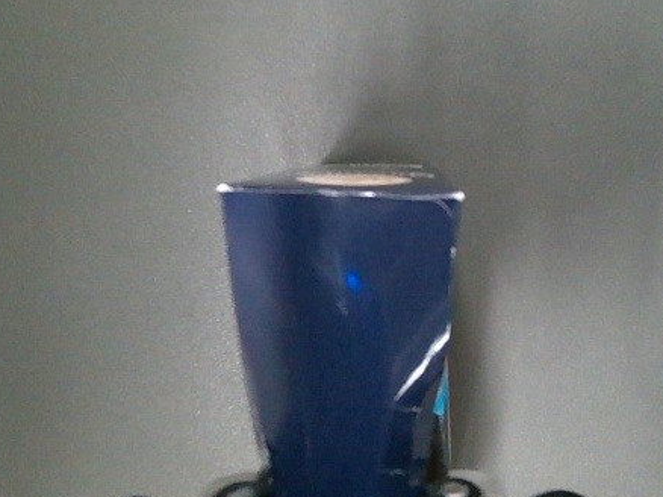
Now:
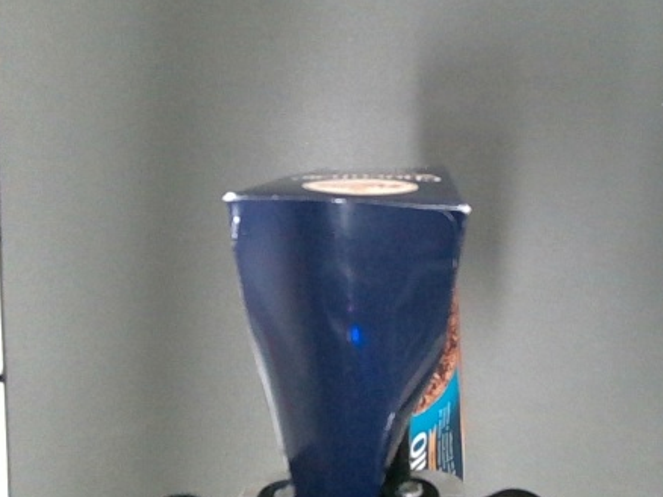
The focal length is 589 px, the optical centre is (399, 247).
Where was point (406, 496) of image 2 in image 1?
on the gripper
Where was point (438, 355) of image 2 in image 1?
moved
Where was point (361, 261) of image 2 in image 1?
moved
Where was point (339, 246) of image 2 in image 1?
moved
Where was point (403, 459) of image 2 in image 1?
on the gripper
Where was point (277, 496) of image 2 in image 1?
on the gripper
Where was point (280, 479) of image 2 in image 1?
on the gripper
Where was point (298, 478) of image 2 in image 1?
on the gripper
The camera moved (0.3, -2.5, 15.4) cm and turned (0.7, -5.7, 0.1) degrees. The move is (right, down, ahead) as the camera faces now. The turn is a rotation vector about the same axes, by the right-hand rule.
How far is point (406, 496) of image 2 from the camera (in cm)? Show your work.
Match in image 1: it moves with the camera, so can't triangulate
Depth ≈ 11.2 cm
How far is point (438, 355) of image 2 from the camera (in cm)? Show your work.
Match in image 1: it moved, so can't triangulate
Depth ≈ 11.8 cm
